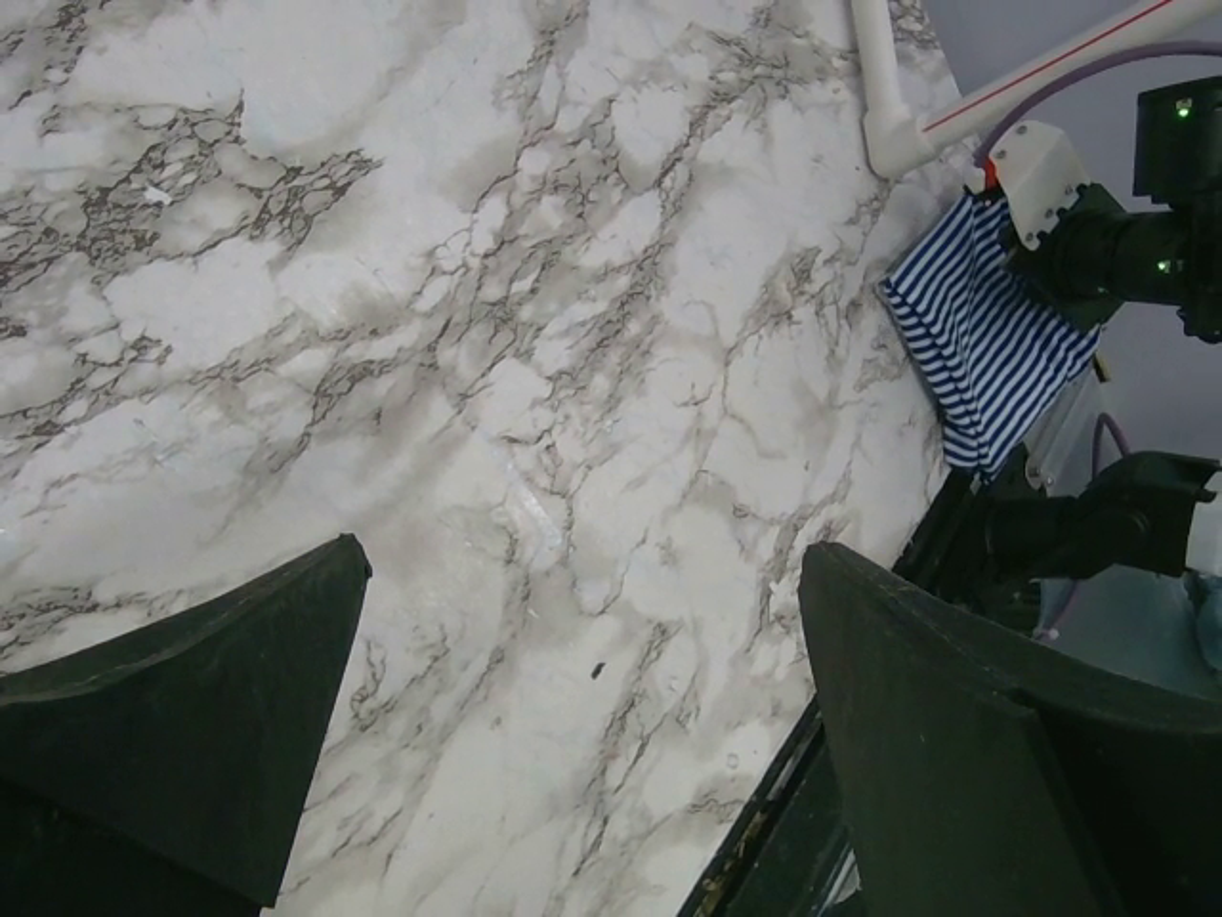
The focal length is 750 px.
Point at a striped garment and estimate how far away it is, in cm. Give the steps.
Pixel: (995, 352)
Edges: (915, 249), (1037, 415)
Size in the image = √((1037 - 915)² + (415 - 249)²) = 206 px
Real size ≈ 16.5 cm
Depth = focal length · real size / size in the image = 750 · 16.5 / 206 = 60.1 cm
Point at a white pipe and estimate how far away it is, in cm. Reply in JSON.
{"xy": [902, 144], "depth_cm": 55.1}
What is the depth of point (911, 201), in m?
0.59
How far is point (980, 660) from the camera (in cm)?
8.6
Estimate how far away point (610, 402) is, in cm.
38.9
